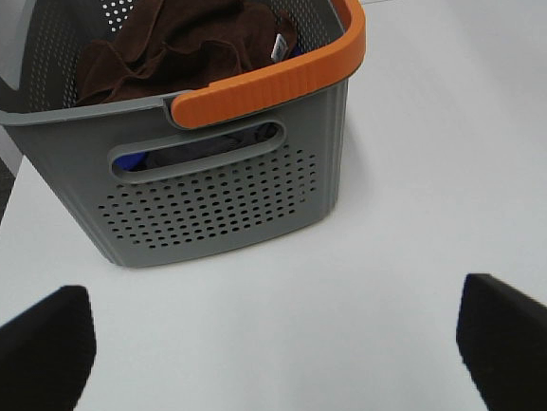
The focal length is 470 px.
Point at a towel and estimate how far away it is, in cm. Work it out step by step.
Location: (185, 39)
Endpoints: (82, 51), (289, 19)
Size in pixels = sqrt((289 - 82)**2 + (51 - 19)**2) = 209 px
Real size ~ 23.2 cm
Distance = focal length * real size / size in pixels = 470 * 23.2 / 209 = 52.2 cm
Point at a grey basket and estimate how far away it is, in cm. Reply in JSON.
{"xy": [264, 83], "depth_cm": 28.4}
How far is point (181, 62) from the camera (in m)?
0.46
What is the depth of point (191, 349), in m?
0.38
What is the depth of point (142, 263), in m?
0.42
